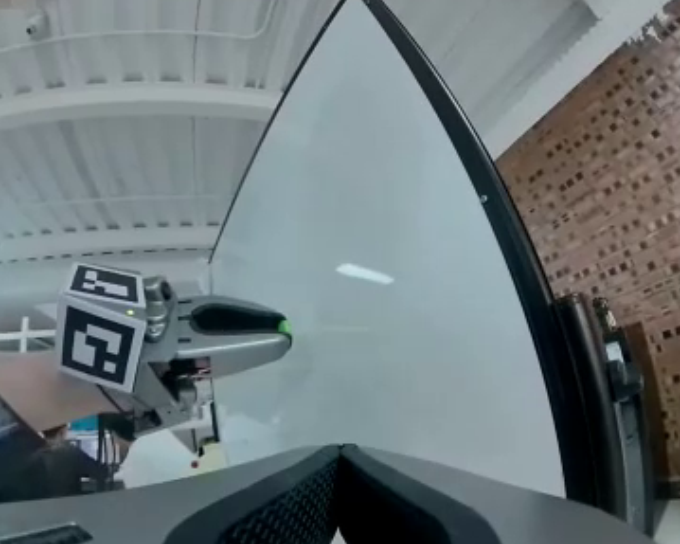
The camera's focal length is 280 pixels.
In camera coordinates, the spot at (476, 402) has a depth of 22.8 centimetres.
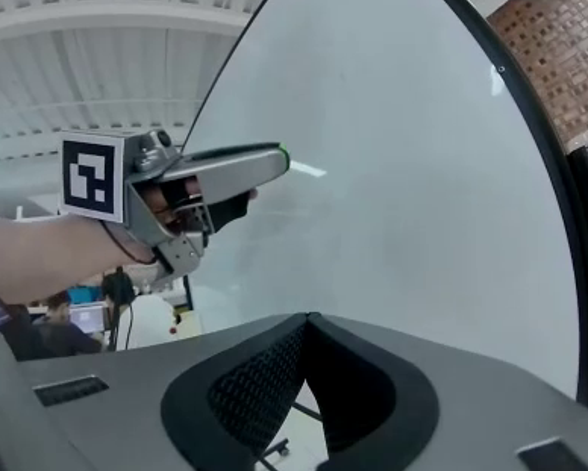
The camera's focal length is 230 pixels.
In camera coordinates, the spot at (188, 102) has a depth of 256.2 centimetres.
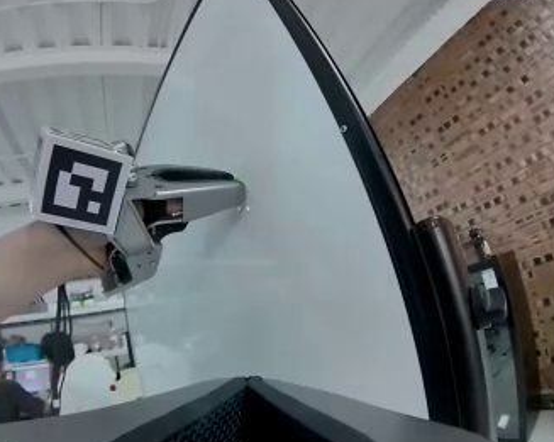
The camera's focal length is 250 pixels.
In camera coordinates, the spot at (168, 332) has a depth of 65.3 centimetres.
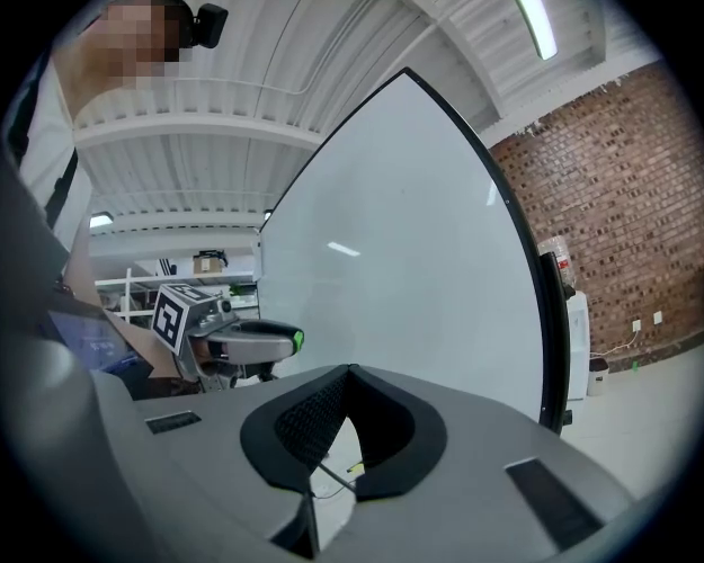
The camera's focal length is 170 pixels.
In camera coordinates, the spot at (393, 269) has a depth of 41.2 centimetres.
